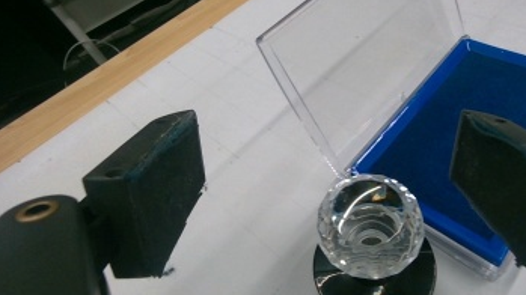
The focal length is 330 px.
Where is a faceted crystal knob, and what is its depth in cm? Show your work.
Pixel: (356, 203)
Edge pixels: (318, 227), (422, 227)
Span in pixels = 422 − 318 = 104 px
Real span ≈ 3.3 cm
Depth = focal length × real span ÷ span in pixels = 330 × 3.3 ÷ 104 = 10.5 cm
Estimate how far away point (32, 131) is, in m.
0.305
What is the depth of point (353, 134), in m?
0.207
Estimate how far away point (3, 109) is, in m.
1.265
